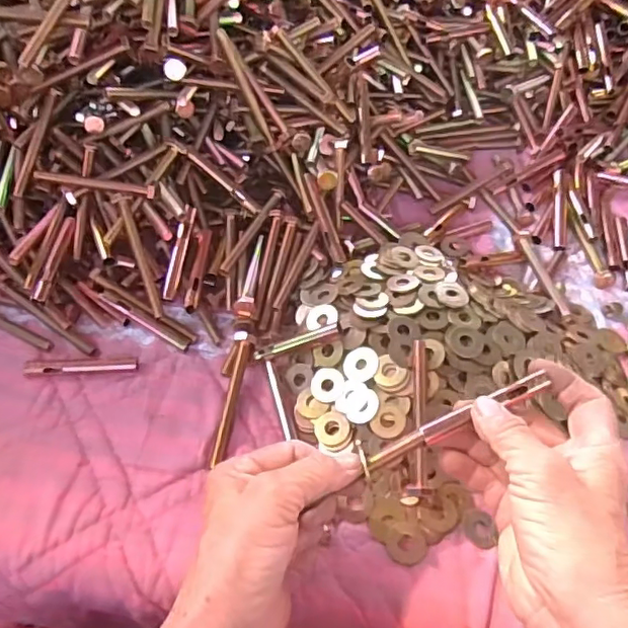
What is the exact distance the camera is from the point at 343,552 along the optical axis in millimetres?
365

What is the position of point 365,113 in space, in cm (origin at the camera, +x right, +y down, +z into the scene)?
(4.7, -18.6, 54.5)

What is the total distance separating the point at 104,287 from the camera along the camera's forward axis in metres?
0.482

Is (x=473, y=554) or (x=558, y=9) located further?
(x=558, y=9)

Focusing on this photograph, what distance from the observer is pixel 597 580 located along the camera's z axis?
0.250 meters

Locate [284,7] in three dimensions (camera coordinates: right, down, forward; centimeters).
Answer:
(-2.9, -29.8, 57.1)

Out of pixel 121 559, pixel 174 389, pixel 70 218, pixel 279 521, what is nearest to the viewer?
pixel 279 521

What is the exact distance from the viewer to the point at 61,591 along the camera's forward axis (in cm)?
37.2

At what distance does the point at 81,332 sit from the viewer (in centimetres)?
47.7

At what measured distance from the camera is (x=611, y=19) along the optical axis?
0.657 metres

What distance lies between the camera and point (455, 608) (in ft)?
1.153

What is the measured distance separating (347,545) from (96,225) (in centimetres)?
33.0

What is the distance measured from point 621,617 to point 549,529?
42mm

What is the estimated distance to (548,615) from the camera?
0.261 m

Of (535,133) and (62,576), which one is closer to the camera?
(62,576)

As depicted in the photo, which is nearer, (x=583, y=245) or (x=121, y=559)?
(x=121, y=559)

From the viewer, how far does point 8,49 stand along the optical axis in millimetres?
481

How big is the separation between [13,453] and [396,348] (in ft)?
0.916

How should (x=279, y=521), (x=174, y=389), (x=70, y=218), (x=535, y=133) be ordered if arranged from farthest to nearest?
(x=535, y=133), (x=70, y=218), (x=174, y=389), (x=279, y=521)

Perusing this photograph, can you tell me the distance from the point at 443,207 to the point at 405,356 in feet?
0.686

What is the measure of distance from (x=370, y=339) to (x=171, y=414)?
15.6cm

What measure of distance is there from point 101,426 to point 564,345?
13.84 inches

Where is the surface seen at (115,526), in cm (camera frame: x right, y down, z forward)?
(-12.7, 13.6, 37.7)
